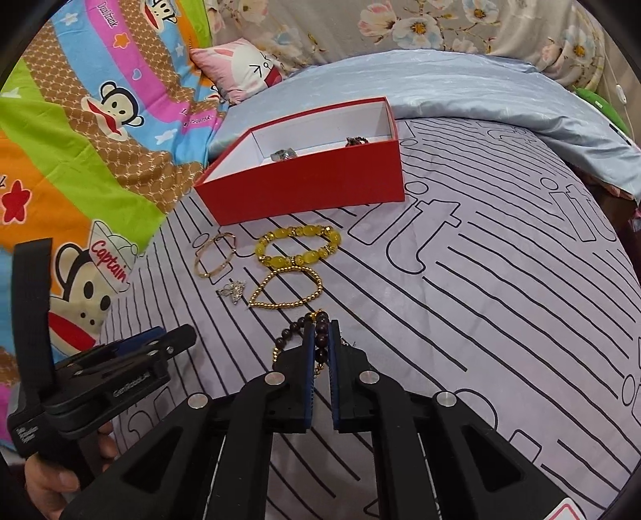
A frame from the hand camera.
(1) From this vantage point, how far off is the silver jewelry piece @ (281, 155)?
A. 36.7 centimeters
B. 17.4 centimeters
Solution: A
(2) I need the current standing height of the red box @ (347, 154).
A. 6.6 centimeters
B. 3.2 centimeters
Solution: A
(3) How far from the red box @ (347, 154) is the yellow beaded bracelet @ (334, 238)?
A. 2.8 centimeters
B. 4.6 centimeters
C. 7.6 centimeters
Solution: C
